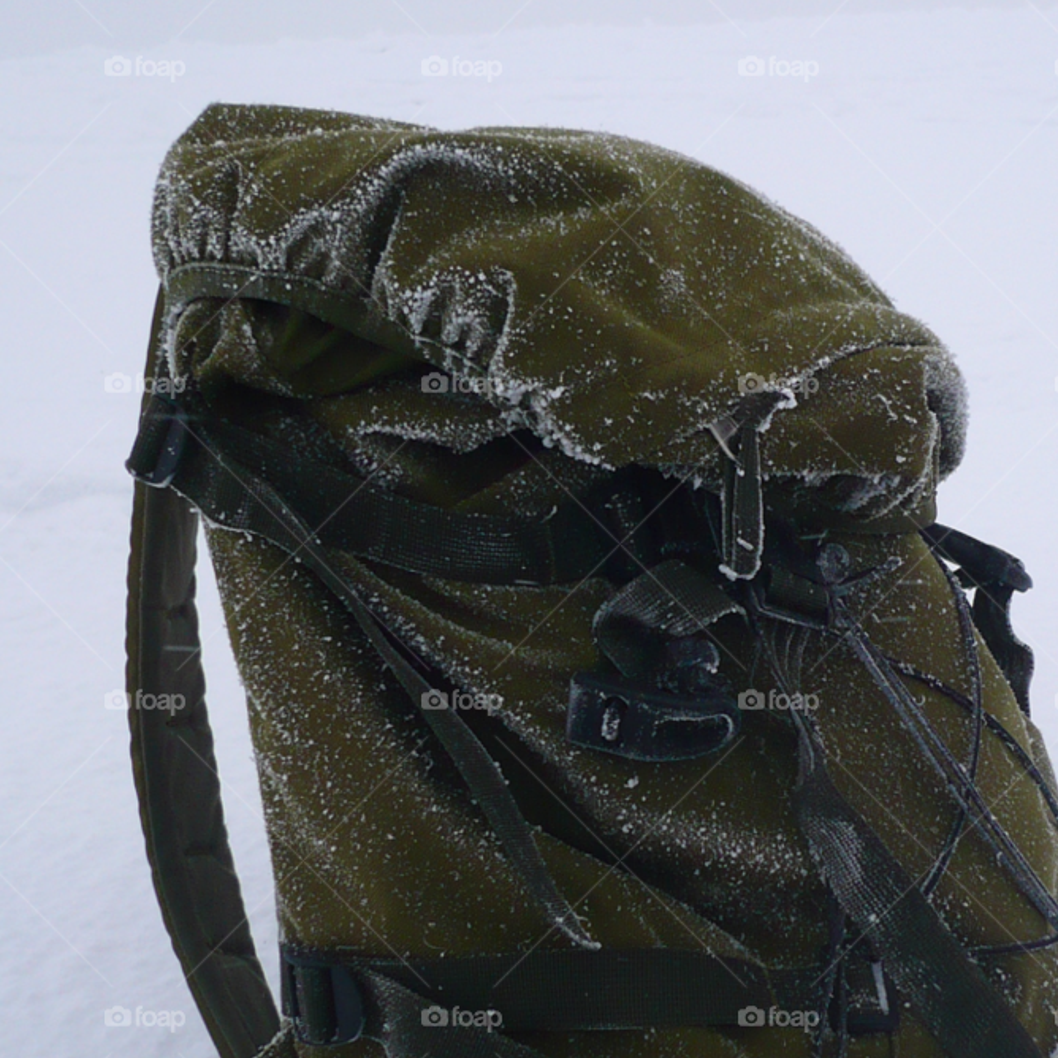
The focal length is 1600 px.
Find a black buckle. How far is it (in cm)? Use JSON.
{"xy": [648, 719], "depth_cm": 55.6}
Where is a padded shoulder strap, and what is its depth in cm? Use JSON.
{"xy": [186, 783], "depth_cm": 70.5}
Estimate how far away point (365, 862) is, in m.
0.564
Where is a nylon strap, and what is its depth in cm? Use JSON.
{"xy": [593, 987], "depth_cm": 54.8}
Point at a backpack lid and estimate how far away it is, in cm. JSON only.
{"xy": [570, 292], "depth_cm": 53.3}
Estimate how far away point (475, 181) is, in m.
0.554
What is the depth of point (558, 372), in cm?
52.6
